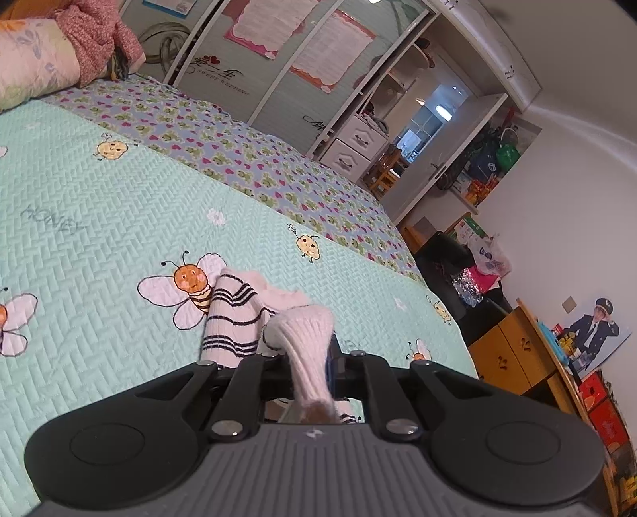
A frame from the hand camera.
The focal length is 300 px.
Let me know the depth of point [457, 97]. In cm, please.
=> Roughly 251 cm.
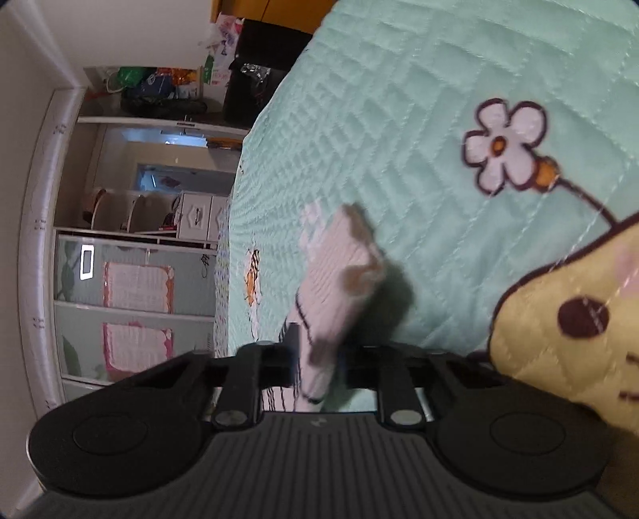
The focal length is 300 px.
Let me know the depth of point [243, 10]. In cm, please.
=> Roughly 72 cm.
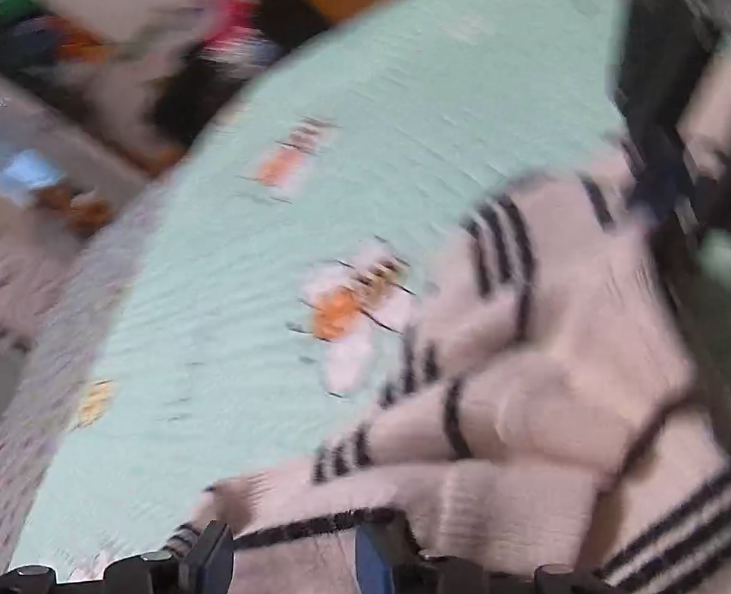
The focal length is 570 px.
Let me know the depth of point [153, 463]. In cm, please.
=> Roughly 50 cm.
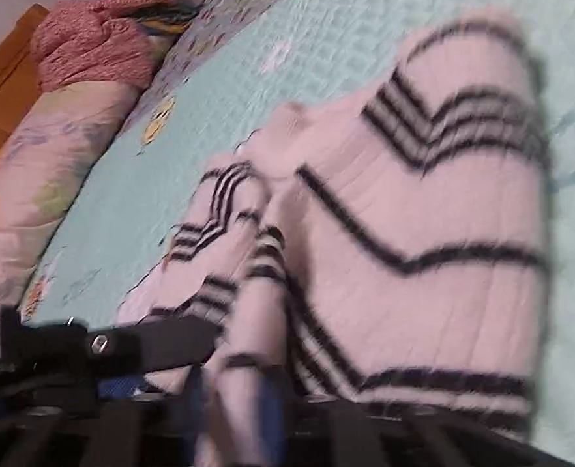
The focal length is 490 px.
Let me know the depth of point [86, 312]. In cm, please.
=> Roughly 42 cm.
